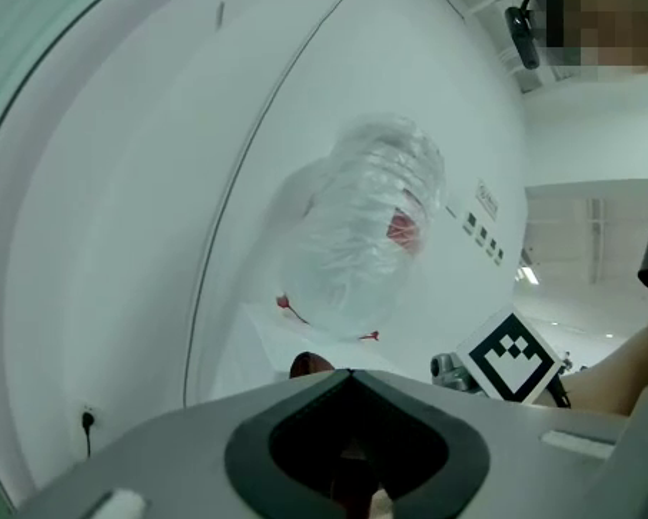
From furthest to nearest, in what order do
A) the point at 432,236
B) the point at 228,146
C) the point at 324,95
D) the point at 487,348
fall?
1. the point at 432,236
2. the point at 324,95
3. the point at 228,146
4. the point at 487,348

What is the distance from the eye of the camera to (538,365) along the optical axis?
10.2cm

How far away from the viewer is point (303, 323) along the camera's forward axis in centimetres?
37.8

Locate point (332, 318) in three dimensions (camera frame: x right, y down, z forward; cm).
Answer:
(1.3, 9.8, 35.2)

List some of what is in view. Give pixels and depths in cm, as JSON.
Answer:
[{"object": "bottle", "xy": [362, 232], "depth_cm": 33.5}]

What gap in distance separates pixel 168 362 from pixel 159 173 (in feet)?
1.419

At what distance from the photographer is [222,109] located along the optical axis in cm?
43.4

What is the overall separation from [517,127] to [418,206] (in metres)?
1.744

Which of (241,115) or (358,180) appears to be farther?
(241,115)

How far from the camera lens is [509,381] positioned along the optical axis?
105 mm

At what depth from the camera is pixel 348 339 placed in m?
0.377

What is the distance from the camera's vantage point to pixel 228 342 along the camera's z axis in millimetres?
476

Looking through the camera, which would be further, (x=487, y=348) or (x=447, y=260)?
(x=447, y=260)

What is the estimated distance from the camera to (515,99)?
3.772ft

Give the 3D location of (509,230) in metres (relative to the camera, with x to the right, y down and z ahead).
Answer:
(1.156, -0.192, 1.063)

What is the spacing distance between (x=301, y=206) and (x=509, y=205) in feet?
4.377

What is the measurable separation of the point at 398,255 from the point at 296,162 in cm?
35.8

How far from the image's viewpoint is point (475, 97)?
864mm
